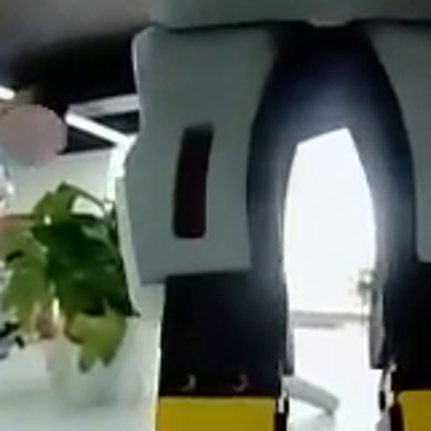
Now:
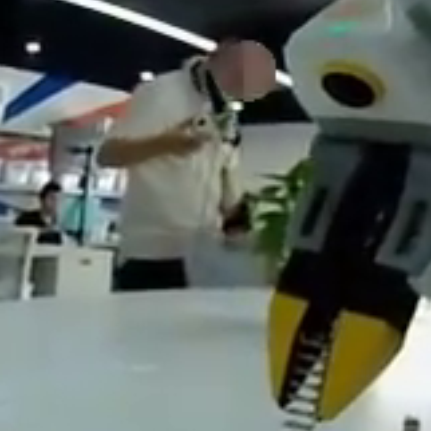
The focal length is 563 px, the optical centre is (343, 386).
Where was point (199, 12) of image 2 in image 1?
out of view
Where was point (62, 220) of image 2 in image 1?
out of view
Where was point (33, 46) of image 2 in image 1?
out of view
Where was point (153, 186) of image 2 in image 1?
out of view
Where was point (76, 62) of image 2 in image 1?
out of view
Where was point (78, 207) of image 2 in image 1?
out of view
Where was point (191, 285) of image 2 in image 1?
out of view
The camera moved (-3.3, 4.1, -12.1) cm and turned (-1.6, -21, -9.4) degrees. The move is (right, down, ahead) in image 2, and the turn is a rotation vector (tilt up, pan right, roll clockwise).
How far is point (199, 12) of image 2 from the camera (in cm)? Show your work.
Same point in image 1: out of view, so can't triangulate
Depth ≈ 396.6 cm
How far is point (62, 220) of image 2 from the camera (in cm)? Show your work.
Same point in image 1: out of view, so can't triangulate
Depth ≈ 372.9 cm
